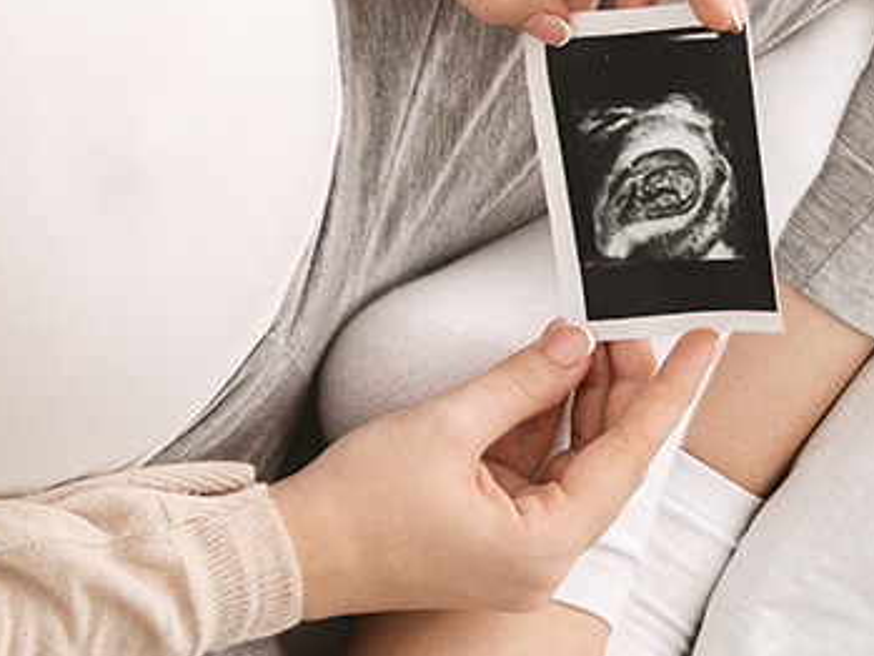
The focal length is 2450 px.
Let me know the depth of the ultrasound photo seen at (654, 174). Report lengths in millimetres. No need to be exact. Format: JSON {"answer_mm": 750}
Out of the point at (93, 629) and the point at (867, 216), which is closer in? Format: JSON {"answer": "point at (93, 629)"}
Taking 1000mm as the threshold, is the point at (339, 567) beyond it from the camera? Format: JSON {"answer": false}
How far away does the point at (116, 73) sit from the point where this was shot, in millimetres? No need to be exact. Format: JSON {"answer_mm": 643}
